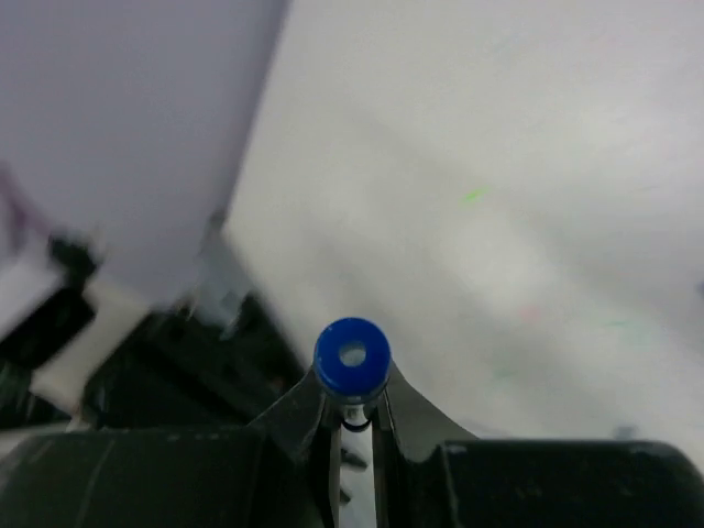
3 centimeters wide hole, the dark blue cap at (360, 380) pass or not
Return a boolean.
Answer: True
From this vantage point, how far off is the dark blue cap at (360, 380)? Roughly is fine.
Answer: ~8 centimeters
